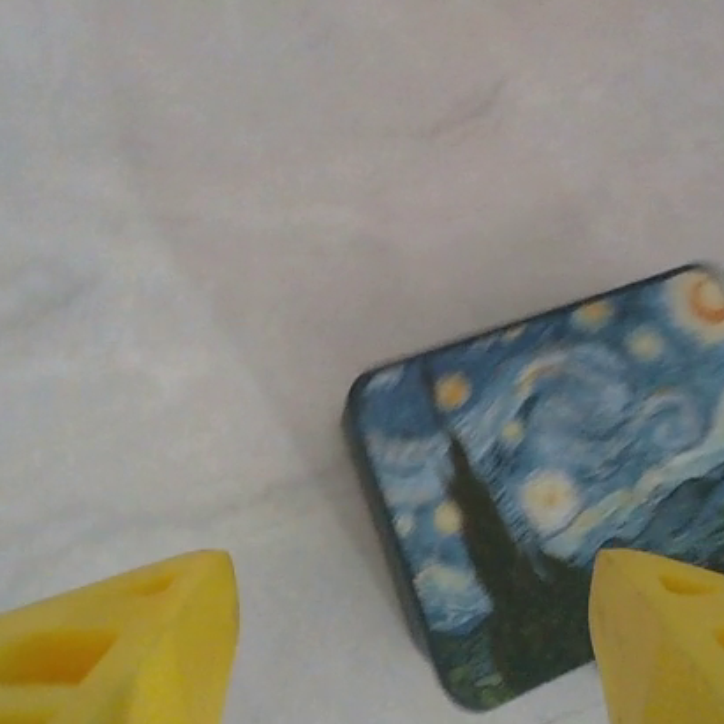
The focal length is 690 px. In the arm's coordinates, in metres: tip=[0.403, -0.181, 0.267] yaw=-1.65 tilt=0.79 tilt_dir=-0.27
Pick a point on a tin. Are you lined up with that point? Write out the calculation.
Tin: at (587, 472)
Spot straight below the gripper: (313, 560)
Error right in the picture ≈ 0.100 m
Error up in the picture ≈ 0.032 m
Picture right, in the arm's axes = (cos(yaw), sin(yaw)) = (cos(-1.65), sin(-1.65)) = (-0.079, -0.997)
Picture up, in the arm's axes = (-sin(yaw), cos(yaw)) = (0.997, -0.079)
Move = error right × picture right + error up × picture up = 0.100 × (-0.079, -0.997) + 0.032 × (0.997, -0.079) = (0.024, -0.102) m
Target = tip + move = (0.403, -0.181) + (0.024, -0.102) = (0.427, -0.283) m
Length of the move = √(0.024² + (-0.102)²) = 0.105 m
Lined up (within 0.02 m)? 0.105 ≥ 0.02, so no
